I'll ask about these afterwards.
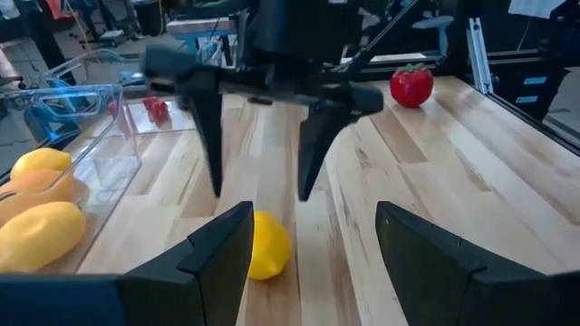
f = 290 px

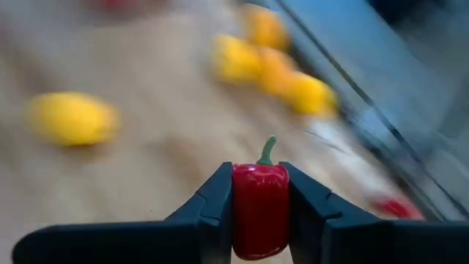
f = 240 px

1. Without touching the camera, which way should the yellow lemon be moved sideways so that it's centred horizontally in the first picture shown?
Right
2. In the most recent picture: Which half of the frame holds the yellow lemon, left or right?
Left
